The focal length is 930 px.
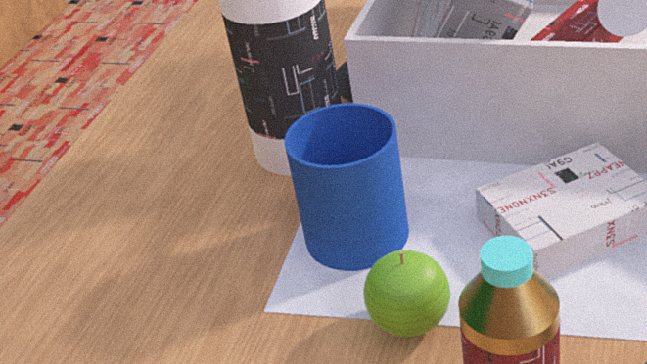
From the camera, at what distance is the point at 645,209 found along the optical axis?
0.695 m

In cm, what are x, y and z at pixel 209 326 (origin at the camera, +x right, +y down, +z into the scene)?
(-8.6, 11.0, 71.0)

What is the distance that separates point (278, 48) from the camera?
0.767 metres

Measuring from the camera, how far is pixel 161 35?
9.169 feet

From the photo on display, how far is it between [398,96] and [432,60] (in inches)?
1.96

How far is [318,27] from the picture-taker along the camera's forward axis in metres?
0.778

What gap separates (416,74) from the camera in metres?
0.785

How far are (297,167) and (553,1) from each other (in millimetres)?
468

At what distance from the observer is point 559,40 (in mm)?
878

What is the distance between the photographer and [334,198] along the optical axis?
0.690 m

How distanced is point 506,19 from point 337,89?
0.166 m

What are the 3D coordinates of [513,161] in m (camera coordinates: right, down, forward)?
(0.166, -0.018, 0.809)

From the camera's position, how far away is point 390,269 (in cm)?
64.6

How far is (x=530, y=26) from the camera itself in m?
0.992

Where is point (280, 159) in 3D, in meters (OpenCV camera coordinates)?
(-0.039, -0.021, 0.839)
